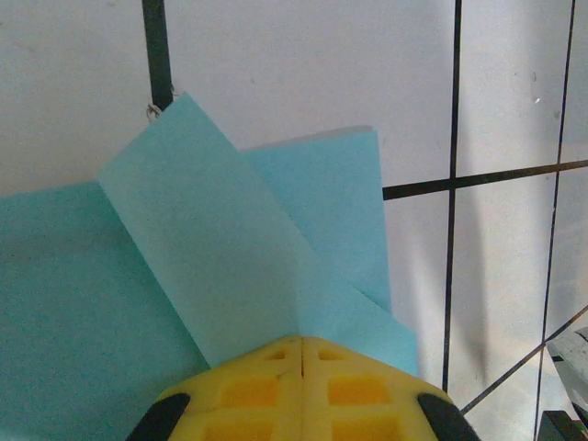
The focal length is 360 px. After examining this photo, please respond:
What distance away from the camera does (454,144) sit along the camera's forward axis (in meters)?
0.13

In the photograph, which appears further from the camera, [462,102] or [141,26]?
[462,102]

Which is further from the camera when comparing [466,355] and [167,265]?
[466,355]

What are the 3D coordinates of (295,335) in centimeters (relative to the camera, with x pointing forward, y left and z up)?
(9.0, -0.1, -2.8)

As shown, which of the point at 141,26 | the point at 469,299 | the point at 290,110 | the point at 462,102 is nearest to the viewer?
the point at 141,26

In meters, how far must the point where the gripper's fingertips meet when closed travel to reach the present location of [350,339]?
0.02

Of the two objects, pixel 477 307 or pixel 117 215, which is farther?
pixel 477 307

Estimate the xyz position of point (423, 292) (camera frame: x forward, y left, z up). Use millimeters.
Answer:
(127, -46, -24)

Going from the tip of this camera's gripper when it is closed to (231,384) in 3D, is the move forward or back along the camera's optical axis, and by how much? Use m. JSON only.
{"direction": "back", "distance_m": 0.023}

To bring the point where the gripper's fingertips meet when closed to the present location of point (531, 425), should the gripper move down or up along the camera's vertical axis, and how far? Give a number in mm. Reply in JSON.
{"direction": "down", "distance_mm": 85}

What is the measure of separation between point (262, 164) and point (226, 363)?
0.04m

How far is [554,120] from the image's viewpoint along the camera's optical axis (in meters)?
0.18

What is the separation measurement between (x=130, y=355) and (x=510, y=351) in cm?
18.1

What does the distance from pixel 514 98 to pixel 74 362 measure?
17.4cm

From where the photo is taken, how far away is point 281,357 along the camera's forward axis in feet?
0.26

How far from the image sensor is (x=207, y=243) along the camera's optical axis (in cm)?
7.4

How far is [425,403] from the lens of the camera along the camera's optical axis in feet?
0.20

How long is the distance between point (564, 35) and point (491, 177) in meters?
0.09

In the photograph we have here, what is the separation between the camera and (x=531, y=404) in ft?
0.68

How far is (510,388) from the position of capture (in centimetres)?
18.5

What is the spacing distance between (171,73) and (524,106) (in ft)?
0.50

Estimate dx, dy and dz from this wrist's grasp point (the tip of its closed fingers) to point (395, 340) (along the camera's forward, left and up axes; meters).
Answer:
(0.025, -0.032, -0.004)

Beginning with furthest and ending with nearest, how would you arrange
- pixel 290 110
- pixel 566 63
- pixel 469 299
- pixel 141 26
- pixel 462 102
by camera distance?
pixel 566 63 → pixel 469 299 → pixel 462 102 → pixel 290 110 → pixel 141 26

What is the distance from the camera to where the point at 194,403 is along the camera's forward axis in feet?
0.20

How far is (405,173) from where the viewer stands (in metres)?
0.11

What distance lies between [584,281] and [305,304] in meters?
0.24

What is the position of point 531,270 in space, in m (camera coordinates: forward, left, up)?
(0.182, -0.121, -0.024)
